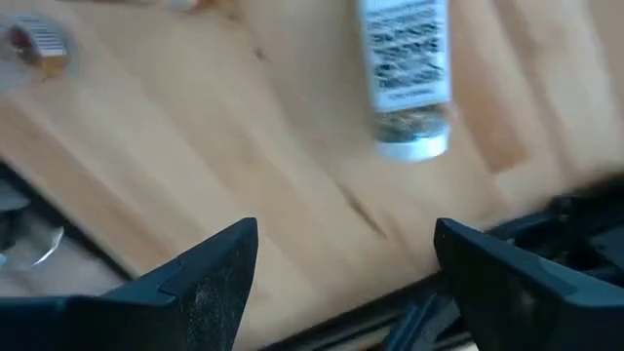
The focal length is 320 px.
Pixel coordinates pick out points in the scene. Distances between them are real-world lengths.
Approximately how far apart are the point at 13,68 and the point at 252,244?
0.246 meters

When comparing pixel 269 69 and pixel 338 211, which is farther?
pixel 338 211

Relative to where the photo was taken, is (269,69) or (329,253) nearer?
(269,69)

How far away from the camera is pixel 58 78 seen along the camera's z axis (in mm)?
222

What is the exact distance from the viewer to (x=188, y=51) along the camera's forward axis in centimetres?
21.0

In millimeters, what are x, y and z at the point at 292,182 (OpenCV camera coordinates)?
(-18, 4, 248)

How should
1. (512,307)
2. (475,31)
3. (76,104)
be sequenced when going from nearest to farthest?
(512,307)
(475,31)
(76,104)

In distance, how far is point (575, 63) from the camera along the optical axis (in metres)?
0.204

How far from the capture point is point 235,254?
84 mm

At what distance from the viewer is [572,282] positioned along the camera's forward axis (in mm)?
62

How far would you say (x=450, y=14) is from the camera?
7.58 inches

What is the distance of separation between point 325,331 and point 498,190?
0.692 ft

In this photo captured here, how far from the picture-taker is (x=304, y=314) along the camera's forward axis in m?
0.311

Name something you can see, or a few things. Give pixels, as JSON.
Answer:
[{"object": "white-lidded jar", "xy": [405, 72]}]

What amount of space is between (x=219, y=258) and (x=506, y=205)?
0.246 metres

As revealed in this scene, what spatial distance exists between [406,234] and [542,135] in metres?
0.123

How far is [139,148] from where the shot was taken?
0.797ft

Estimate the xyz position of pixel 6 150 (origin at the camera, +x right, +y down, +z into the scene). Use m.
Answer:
(-0.247, -0.021, 0.250)
